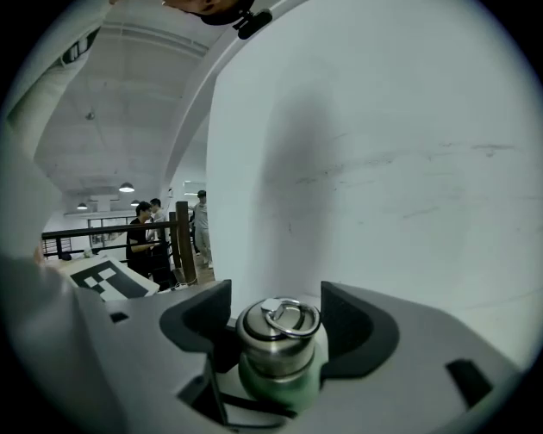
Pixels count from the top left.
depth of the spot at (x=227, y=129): 52.9 cm.
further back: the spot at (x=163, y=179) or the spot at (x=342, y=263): The spot at (x=163, y=179).
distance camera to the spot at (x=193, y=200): 424.3 cm.
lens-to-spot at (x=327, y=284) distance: 8.0 cm.
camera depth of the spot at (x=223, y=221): 56.3 cm.
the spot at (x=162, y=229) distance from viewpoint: 142.0 cm.
